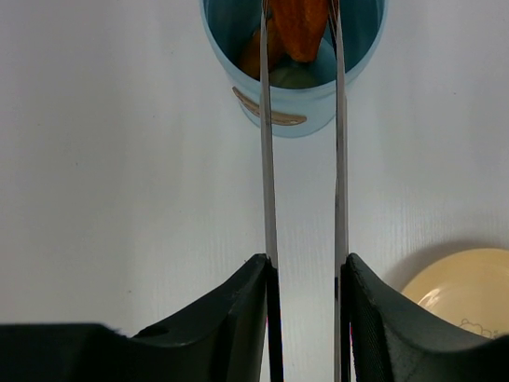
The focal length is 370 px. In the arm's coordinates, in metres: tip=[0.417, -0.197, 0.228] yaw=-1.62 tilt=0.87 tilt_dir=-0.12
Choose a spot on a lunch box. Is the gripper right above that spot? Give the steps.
Lunch box: pixel (281, 107)
Where the gripper would land: (292, 235)
Offset right in the image ≈ -0.009 m
Offset up in the image ≈ 0.089 m
Image right, in the arm's axes = (cos(yaw), sin(yaw)) = (cos(-1.62), sin(-1.62)) = (-0.049, -0.999)
Image up, in the arm's axes = (-sin(yaw), cos(yaw)) = (0.999, -0.049)
Move = offset right × image right + offset up × image up = -0.009 × (-0.049, -0.999) + 0.089 × (0.999, -0.049) = (0.089, 0.005) m
New position = tip + move = (0.417, -0.197) + (0.089, 0.005) = (0.506, -0.192) m
Distance to move = √(0.089² + 0.005²) = 0.089 m
Lined up (within 0.02 m)? 0.089 ≥ 0.02, so no
